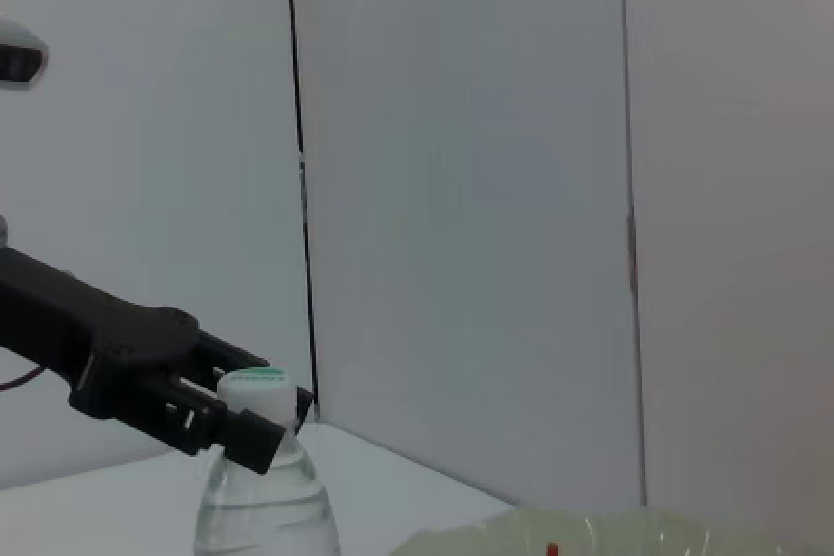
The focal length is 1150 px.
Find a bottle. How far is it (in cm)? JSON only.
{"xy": [267, 528], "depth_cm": 46.2}
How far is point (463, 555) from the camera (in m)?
0.608
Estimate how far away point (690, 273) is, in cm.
65.0
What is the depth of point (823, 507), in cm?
59.1
